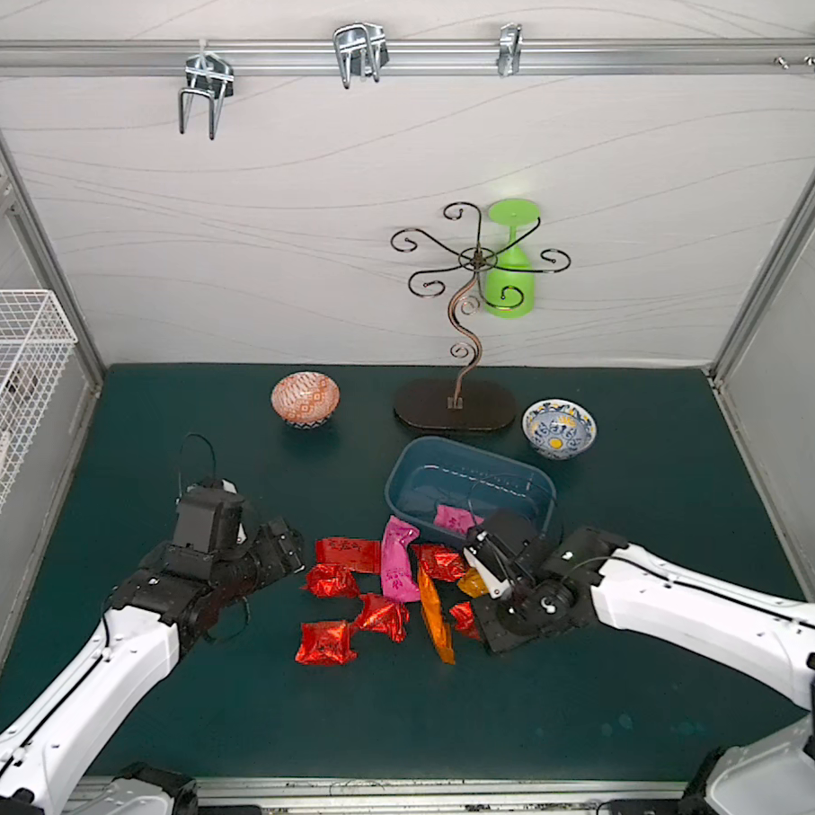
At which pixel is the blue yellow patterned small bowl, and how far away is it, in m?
(564, 429), 1.135 m
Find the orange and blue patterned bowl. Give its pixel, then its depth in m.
(305, 398), 1.177 m
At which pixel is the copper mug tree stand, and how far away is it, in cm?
(454, 404), 117.1 cm
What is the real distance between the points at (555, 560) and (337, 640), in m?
0.38
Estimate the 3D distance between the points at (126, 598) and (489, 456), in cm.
62.2
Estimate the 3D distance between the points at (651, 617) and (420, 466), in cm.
55.3
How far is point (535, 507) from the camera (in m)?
1.04
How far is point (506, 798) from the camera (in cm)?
78.4
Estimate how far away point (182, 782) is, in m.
0.67
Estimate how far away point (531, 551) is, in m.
0.67
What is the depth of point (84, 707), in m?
0.48
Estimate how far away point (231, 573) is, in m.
0.70
